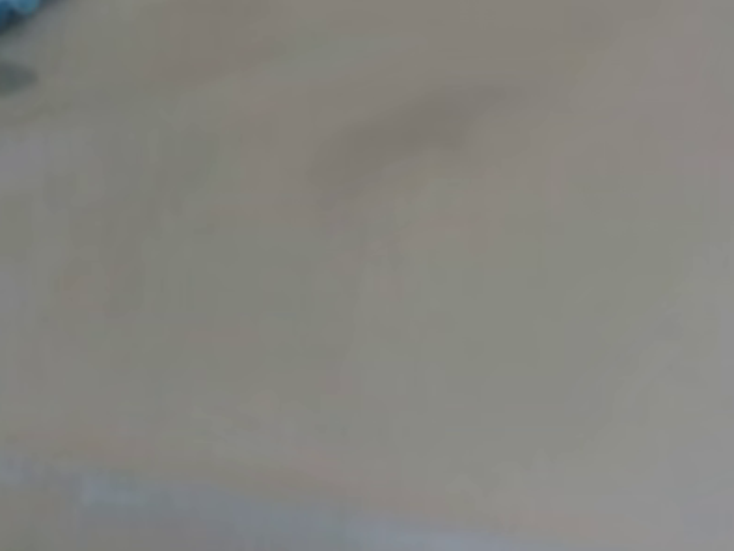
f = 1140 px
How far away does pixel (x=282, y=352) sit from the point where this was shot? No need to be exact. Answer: Approximately 428 millimeters.
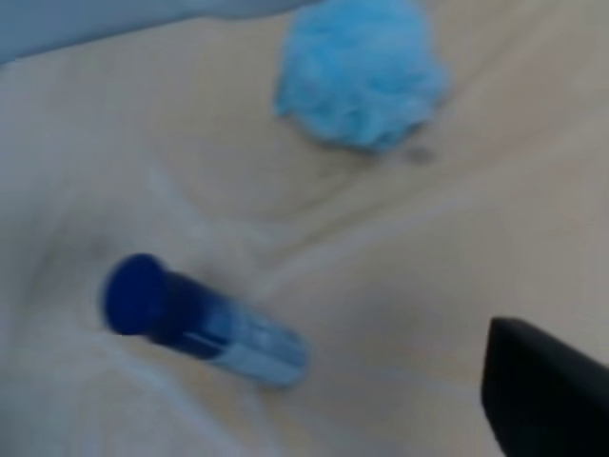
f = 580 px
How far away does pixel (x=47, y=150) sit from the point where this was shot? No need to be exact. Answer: Approximately 721 millimeters.
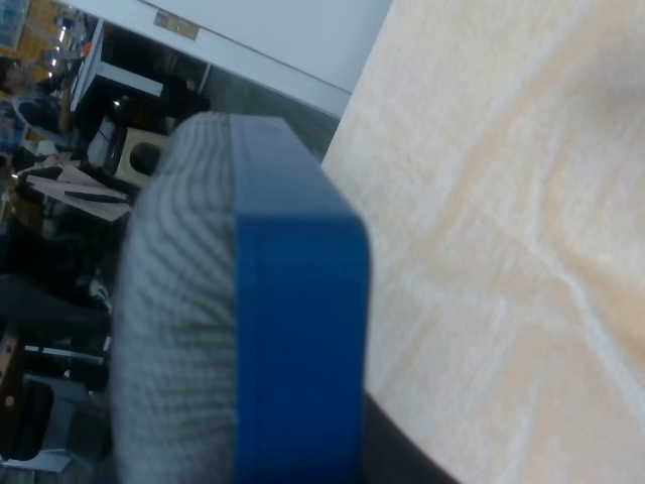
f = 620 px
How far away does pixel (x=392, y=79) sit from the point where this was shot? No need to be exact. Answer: Approximately 586 millimeters.
